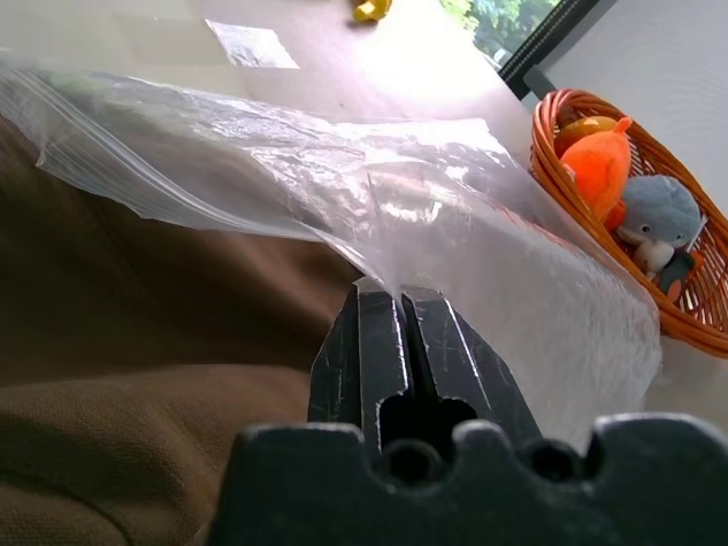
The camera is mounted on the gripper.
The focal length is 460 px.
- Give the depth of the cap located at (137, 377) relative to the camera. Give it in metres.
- 0.134 metres.
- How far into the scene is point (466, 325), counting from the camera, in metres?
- 0.079 metres.
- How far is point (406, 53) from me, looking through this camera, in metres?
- 0.410 metres.
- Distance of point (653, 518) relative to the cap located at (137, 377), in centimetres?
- 13.2 centimetres.
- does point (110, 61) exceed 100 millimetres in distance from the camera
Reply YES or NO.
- YES.
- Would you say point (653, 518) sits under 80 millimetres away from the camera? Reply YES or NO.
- YES.
